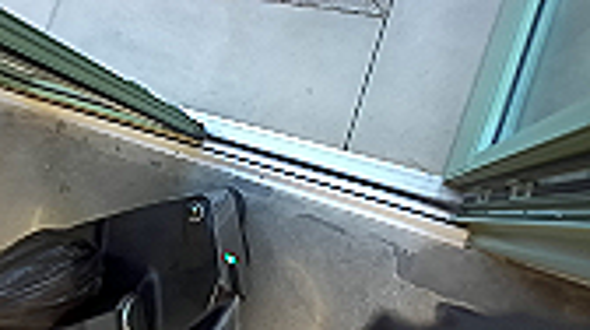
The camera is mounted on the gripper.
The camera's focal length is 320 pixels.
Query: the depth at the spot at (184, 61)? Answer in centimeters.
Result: 127.4 centimeters.
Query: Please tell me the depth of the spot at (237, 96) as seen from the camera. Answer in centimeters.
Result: 121.6 centimeters.
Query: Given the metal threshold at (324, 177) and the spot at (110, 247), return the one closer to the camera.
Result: The spot at (110, 247).
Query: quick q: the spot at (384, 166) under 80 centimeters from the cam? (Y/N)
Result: N.
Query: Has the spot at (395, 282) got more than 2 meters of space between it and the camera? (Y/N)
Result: N.
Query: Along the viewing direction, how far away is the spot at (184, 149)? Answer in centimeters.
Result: 123.6 centimeters.
